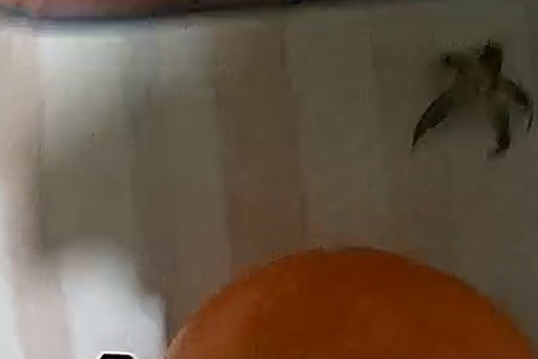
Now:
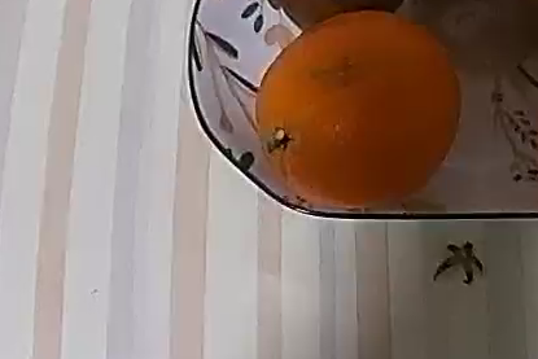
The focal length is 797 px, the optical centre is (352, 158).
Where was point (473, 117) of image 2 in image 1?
out of view
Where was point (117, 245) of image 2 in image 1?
out of view
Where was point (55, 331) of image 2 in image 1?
out of view
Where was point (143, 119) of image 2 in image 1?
out of view
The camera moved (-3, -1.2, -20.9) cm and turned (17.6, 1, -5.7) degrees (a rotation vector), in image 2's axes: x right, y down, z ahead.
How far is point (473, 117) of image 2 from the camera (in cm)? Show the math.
Same point in image 1: out of view, so can't triangulate
Estimated depth ≈ 35.8 cm
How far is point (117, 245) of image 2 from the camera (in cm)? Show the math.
Same point in image 1: out of view, so can't triangulate
Estimated depth ≈ 33.8 cm
